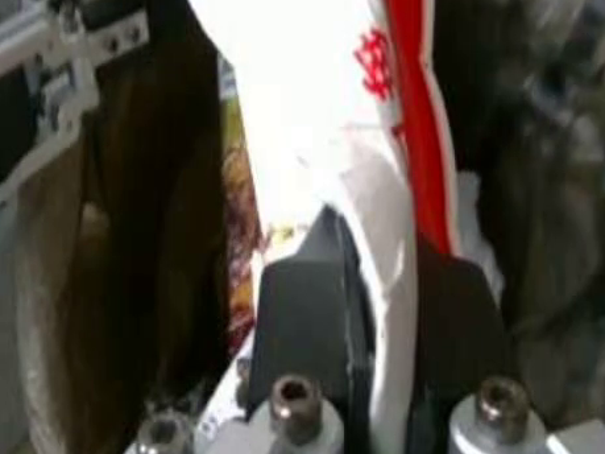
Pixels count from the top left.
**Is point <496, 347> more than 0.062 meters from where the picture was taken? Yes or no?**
yes

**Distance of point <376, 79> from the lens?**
It's 11.6 centimeters away.

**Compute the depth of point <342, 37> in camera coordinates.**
Close to 11.8 centimeters.

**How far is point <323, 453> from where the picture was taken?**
9.0 centimeters.

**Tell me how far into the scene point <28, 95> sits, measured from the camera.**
About 27.1 centimeters.

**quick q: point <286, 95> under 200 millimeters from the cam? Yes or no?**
yes

